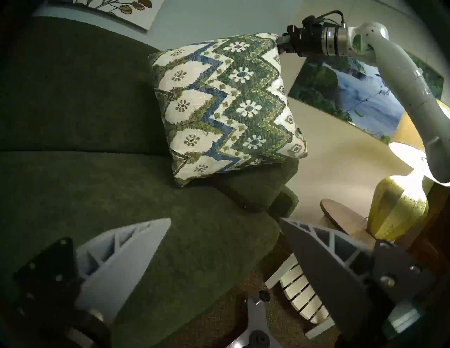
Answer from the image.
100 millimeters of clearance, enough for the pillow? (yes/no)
no

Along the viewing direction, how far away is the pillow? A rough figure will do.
434 millimeters

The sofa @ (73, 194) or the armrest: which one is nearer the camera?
the sofa

